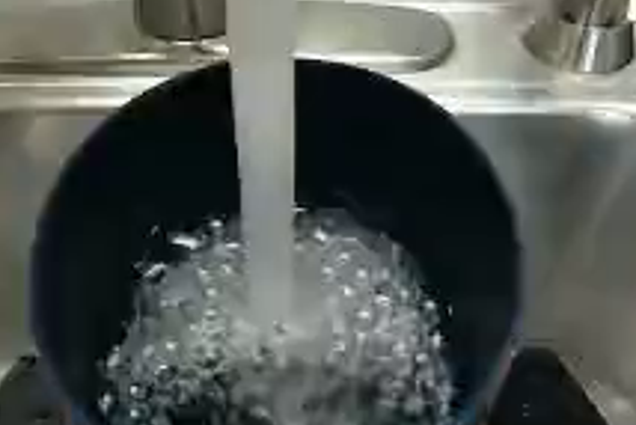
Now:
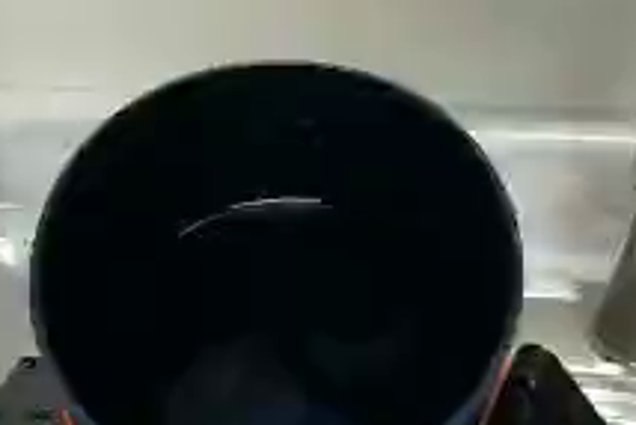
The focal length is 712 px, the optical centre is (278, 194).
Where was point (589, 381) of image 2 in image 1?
[123, 69]
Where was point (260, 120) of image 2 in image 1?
moved
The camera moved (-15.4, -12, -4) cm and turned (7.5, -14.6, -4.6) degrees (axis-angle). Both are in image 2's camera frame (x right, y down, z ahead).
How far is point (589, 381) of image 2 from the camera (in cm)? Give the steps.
Same point in image 1: (123, 69)
Lens distortion: small
With the camera's turn undone = (123, 69) rotated by (-7.5, 14.6, 4.6) degrees = (314, 161)
Disparity in x = 314 − 589 = -275 px
Pixels from centre = 314 − 278 = 36 px
Depth = (focal length × move right − pixels from centre × move ahead) / disparity = (712 × (-15.4) − 36 × (-4)) / (-275) = (-10964.8 − (-144)) / (-275) = -10820.8 / (-275) = 39.3 cm
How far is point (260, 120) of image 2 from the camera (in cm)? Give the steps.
Same point in image 1: it moved, so can't triangulate
Depth ≈ 13.6 cm
